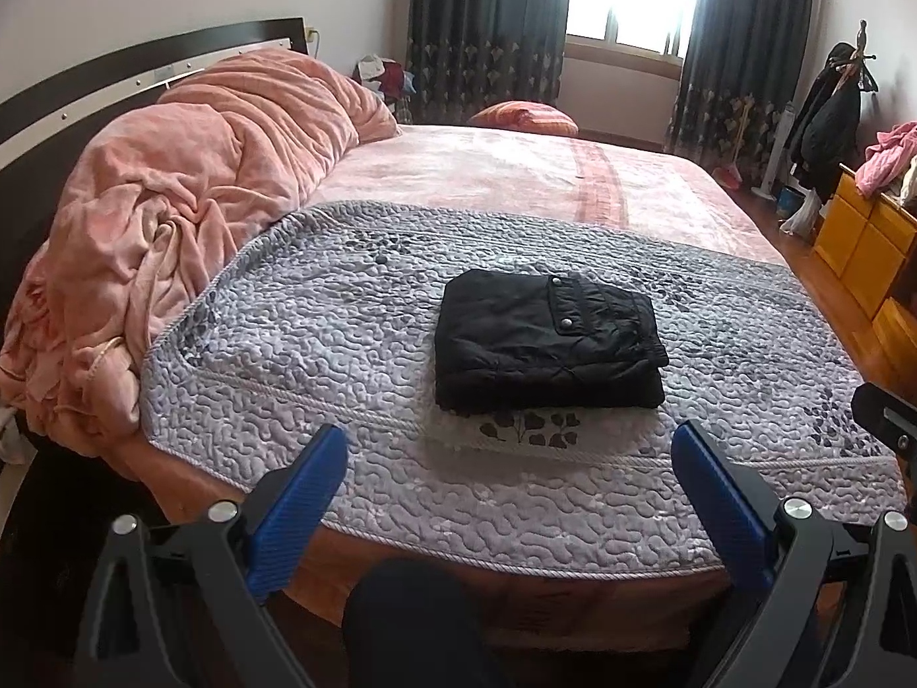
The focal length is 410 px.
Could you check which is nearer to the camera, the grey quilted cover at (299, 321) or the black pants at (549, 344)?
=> The black pants
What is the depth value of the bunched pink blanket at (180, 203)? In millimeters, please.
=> About 548 mm
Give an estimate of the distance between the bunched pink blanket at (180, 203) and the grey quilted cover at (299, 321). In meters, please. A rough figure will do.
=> About 0.34 m
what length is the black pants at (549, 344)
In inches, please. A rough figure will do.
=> About 13 in
